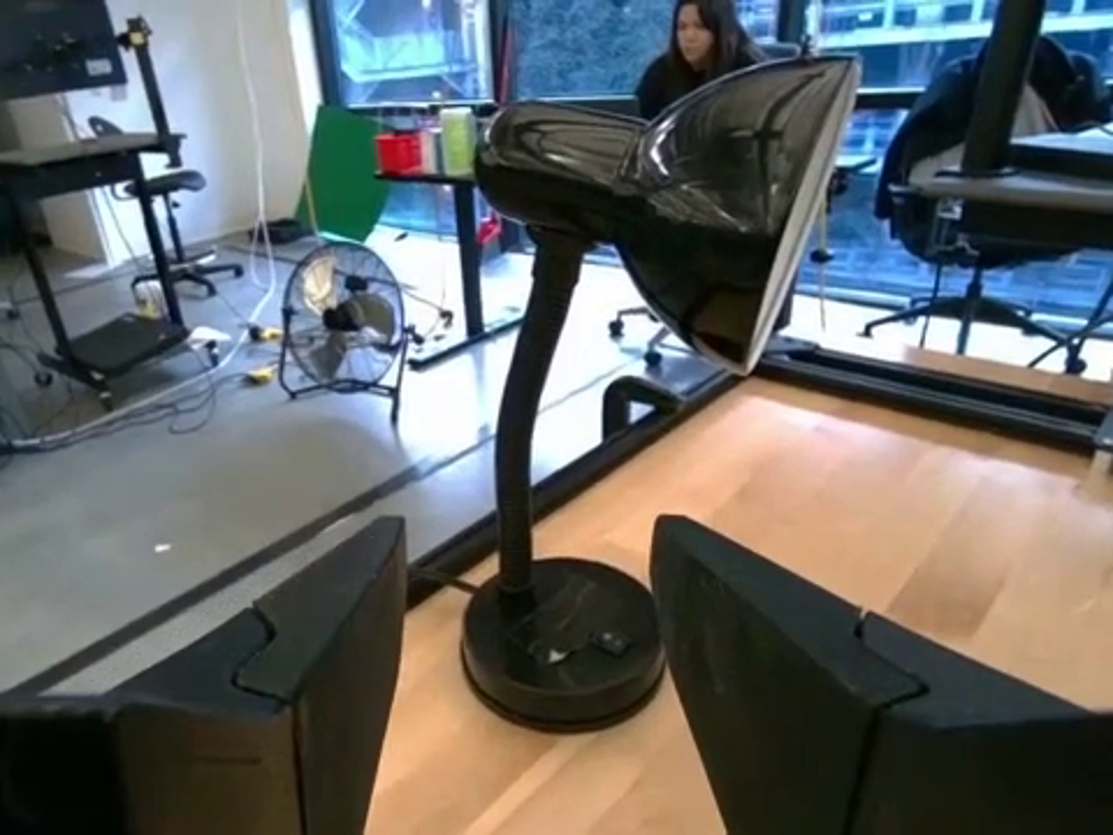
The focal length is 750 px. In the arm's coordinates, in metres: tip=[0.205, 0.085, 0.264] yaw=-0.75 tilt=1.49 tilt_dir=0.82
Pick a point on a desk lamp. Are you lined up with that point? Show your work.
Desk lamp: pixel (643, 274)
Where the gripper would land, going straight down: below the image
Error right in the image: about 0.073 m
Error up in the image: about 0.243 m
Image right, in the arm's axes = (cos(yaw), sin(yaw)) = (cos(-0.75), sin(-0.75)) = (0.732, -0.682)
Image up, in the arm's axes = (-sin(yaw), cos(yaw)) = (0.682, 0.732)
Move = error right * image right + error up * image up = 0.073 * (0.732, -0.682) + 0.243 * (0.682, 0.732) = (0.219, 0.128) m
Goal = tip + move = (0.205, 0.085) + (0.219, 0.128) = (0.424, 0.213) m
Distance to move = sqrt(0.219^2 + 0.128^2) = 0.254 m
Lined up (within 0.02 m)? 0.254 >= 0.02, so no
